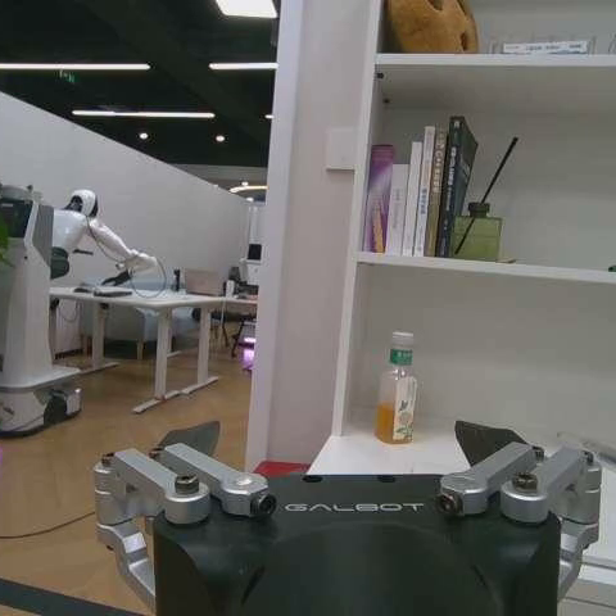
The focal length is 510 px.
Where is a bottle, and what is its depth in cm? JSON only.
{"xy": [397, 385], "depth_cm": 90.1}
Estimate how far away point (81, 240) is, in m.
3.423
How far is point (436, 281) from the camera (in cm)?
110.2
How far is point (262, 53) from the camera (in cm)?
600.8
